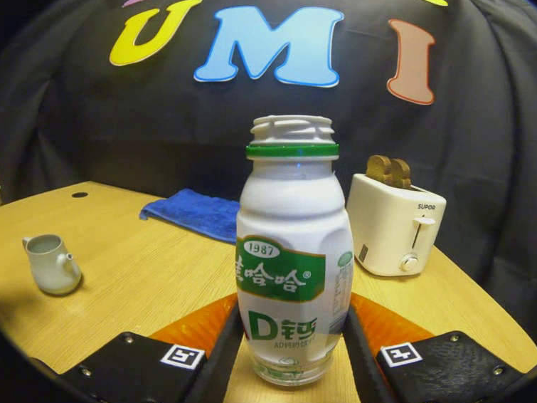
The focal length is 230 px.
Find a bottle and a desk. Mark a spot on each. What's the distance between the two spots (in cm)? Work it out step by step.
Bottle: at (292, 248), depth ≈ 8.1 cm
Desk: at (147, 277), depth ≈ 25.1 cm
Gap in the image plane ≈ 22.3 cm
Depth gap = 25.1 - 8.1 = 17.0 cm
Straight-line distance = sqrt(gap in the image plane^2 + depth gap^2) = sqrt(22.3^2 + 17.0^2) = 28.0 cm
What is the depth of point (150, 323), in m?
0.172
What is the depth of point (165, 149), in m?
0.525
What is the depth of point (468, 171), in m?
0.481
